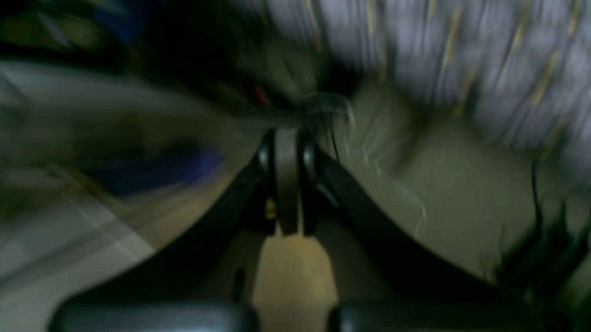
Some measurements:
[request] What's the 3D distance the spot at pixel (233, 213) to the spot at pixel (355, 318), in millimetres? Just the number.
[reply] 44
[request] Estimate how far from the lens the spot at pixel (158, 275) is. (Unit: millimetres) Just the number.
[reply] 51
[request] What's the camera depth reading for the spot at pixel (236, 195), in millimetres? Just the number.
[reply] 78
